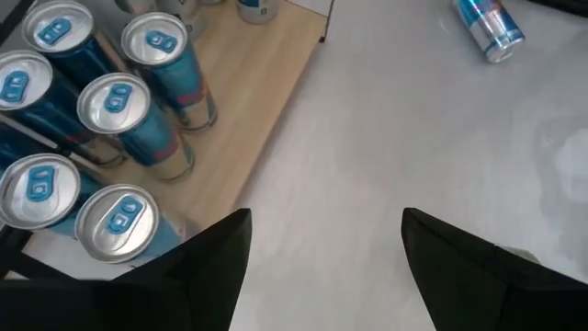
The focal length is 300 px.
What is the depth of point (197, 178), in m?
0.340
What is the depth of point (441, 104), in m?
0.449
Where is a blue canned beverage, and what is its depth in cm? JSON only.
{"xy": [46, 188], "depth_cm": 19.3}
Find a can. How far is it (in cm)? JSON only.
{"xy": [38, 95], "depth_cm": 21.5}
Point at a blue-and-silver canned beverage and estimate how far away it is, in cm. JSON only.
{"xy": [497, 33], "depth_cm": 44.8}
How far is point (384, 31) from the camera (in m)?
0.483
